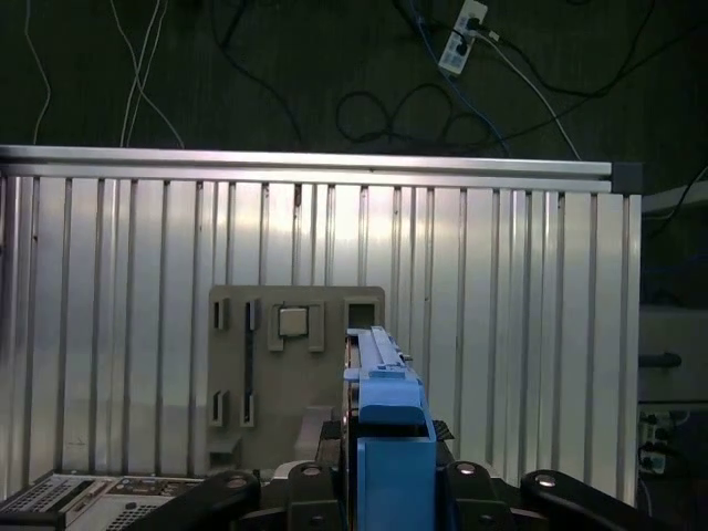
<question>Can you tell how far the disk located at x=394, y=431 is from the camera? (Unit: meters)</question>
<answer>0.127 m</answer>
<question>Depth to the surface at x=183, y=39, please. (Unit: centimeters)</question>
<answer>138.7 cm</answer>
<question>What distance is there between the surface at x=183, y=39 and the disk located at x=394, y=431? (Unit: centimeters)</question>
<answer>158.6 cm</answer>
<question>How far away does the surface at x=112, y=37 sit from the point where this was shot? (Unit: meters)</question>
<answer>1.394 m</answer>
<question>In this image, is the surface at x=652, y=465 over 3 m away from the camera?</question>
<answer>nope</answer>
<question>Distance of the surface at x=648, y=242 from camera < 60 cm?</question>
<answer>nope</answer>
